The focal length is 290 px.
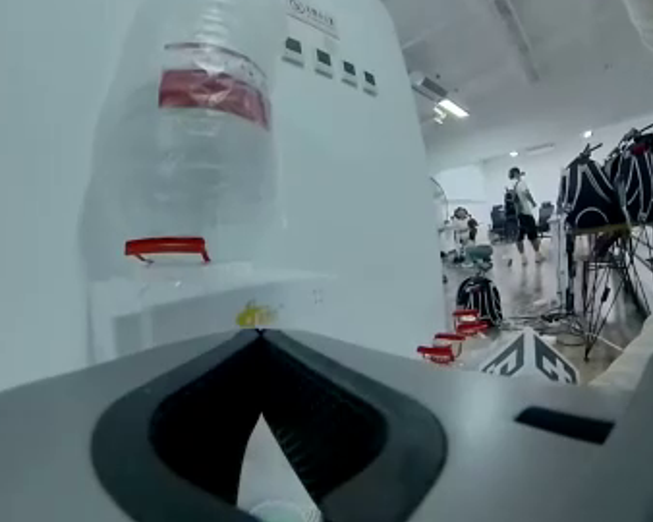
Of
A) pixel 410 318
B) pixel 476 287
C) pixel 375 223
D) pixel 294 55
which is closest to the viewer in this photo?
pixel 294 55

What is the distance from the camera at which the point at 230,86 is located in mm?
323

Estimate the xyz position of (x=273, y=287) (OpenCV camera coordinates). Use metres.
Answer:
(-0.060, 0.031, 0.337)

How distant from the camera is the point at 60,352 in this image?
14.33 inches

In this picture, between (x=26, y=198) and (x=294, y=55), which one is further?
(x=294, y=55)

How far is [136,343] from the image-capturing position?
0.754 ft

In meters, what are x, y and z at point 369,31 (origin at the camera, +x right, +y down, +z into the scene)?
(0.255, -1.058, 1.117)

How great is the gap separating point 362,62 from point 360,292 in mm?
906

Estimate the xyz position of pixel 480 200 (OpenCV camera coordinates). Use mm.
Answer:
(3720, -1304, 6716)

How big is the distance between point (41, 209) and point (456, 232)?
7.120m

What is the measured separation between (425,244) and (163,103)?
47.32 inches

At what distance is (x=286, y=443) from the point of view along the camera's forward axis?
0.106 metres

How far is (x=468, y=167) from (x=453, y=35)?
3.687 meters

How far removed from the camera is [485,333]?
1.204m

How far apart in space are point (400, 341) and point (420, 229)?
18.52 inches

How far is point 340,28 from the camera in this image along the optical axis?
942 mm

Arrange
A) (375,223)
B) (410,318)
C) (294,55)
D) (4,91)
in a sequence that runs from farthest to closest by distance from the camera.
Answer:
(410,318)
(375,223)
(294,55)
(4,91)

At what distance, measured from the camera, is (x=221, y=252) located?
366 millimetres

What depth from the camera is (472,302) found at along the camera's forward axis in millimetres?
2626

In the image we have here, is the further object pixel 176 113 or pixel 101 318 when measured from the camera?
pixel 101 318

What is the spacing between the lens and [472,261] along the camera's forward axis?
615.4cm

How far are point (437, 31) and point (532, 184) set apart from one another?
424.1 centimetres

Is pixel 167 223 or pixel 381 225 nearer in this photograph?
pixel 167 223
